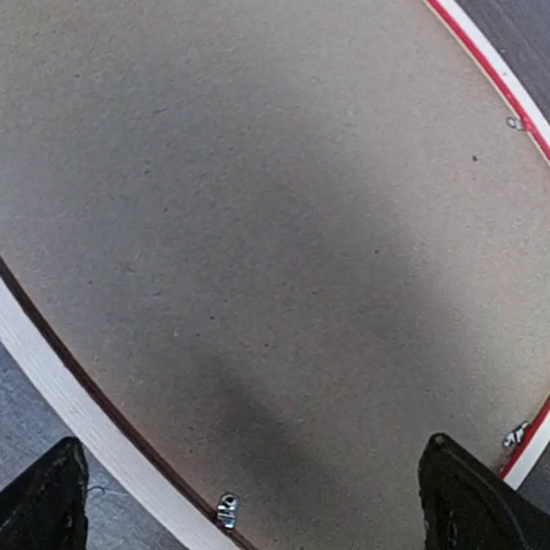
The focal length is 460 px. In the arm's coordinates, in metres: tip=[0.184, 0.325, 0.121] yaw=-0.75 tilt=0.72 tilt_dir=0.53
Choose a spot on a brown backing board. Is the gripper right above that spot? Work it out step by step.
Brown backing board: pixel (390, 264)
Where the gripper would land: (199, 410)
Offset right in the picture ≈ 0.095 m
Offset up in the picture ≈ 0.065 m
Picture right, in the arm's axes = (cos(yaw), sin(yaw)) = (cos(-0.75), sin(-0.75)) = (0.732, -0.682)
Picture up, in the arm's axes = (-sin(yaw), cos(yaw)) = (0.682, 0.732)
Move = offset right × picture right + offset up × picture up = 0.095 × (0.732, -0.682) + 0.065 × (0.682, 0.732) = (0.114, -0.017) m
Goal = tip + move = (0.184, 0.325) + (0.114, -0.017) = (0.298, 0.308) m
Distance to move = √(0.114² + (-0.017)²) = 0.115 m
Lined up (within 0.02 m)? 0.115 ≥ 0.02, so no
